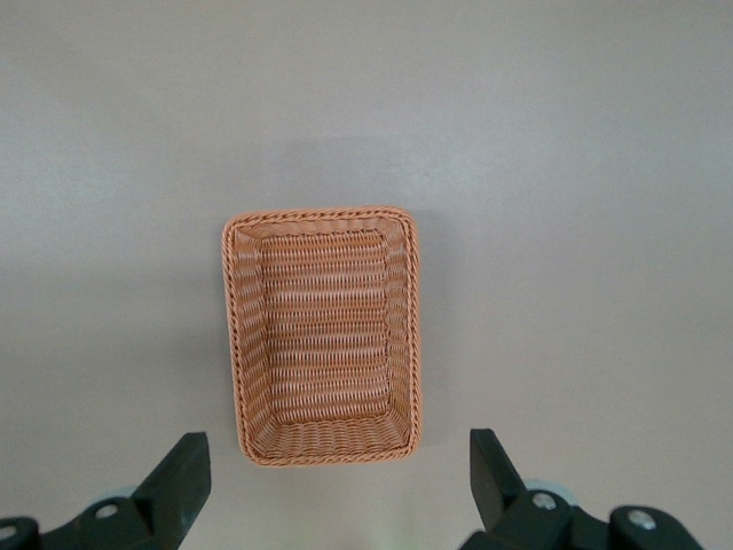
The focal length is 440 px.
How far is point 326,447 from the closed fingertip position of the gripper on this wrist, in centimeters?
48.6

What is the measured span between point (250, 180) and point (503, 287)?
1.242 feet

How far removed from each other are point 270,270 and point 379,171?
20.2cm

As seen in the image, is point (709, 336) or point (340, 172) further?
point (709, 336)

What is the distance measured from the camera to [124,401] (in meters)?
0.638

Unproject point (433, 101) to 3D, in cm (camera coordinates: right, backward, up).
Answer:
(8.5, -58.6, 23.2)

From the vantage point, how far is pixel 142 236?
607 millimetres

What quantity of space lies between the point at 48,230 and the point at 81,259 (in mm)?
58

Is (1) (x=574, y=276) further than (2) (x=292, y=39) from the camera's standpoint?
Yes

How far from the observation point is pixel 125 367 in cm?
63.2

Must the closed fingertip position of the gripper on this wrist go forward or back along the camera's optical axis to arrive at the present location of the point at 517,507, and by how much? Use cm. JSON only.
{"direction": "back", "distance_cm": 5.8}

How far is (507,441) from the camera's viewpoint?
65.6cm

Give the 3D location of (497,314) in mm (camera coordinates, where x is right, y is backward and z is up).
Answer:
(182, -629, -54)

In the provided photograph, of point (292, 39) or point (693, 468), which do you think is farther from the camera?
point (693, 468)

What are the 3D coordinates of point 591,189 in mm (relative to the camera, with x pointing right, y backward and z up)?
(305, -605, 120)

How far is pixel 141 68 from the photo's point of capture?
1.885ft

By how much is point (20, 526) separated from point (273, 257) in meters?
0.522

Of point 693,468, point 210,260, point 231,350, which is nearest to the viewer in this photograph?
point 231,350

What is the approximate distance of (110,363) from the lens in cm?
63.0

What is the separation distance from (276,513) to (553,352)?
479mm

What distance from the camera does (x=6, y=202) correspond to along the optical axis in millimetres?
597

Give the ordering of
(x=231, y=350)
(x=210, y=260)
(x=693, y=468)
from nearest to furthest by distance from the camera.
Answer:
(x=231, y=350) < (x=210, y=260) < (x=693, y=468)

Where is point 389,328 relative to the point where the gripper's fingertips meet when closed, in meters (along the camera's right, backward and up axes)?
(0.040, -0.459, -0.012)

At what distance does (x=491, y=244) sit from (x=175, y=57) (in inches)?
19.21

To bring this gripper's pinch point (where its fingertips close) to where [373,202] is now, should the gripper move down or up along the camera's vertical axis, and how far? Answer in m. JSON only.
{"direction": "up", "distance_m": 0.161}

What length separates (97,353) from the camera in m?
0.628

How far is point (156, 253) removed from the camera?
61.0cm
